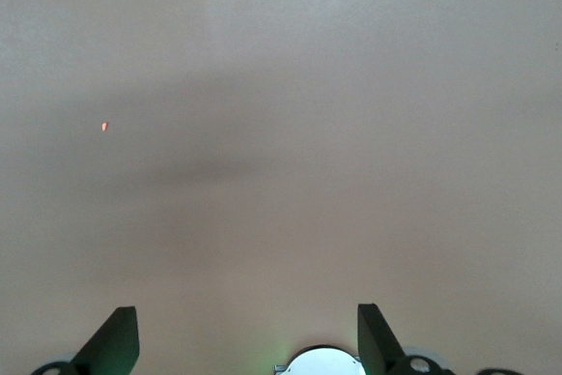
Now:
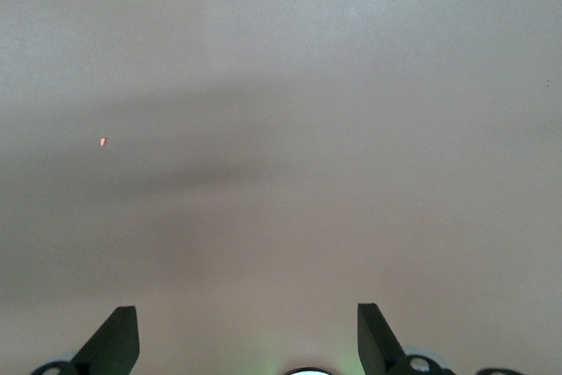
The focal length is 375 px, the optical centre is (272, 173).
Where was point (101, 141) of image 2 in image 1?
[103, 126]
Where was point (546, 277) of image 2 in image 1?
[554, 245]
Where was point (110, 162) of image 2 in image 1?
[113, 148]
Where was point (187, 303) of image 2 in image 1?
[198, 287]
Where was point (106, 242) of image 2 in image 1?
[113, 228]
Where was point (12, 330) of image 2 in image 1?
[23, 321]
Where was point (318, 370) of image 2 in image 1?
[330, 347]
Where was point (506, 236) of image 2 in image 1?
[515, 205]
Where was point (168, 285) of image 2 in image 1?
[178, 269]
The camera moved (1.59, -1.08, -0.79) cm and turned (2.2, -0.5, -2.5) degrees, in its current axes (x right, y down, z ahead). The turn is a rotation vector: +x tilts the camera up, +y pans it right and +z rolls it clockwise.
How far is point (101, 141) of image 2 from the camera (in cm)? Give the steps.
Match in image 1: (103, 126)
Lens distortion: small
With the camera's turn undone = (103, 126) rotated by (-2.2, 0.5, 2.5) degrees = (110, 134)
Disparity in x = 110 - 101 = 9 px, too small to triangulate
Estimated depth ≈ 56.6 cm
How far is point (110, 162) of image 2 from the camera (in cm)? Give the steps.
Match in image 1: (113, 148)
Lens distortion: small
With the camera's turn undone = (113, 148) rotated by (-2.2, 0.5, 2.5) degrees = (118, 156)
Disparity in x = 118 - 110 = 8 px, too small to triangulate
Estimated depth ≈ 57.7 cm
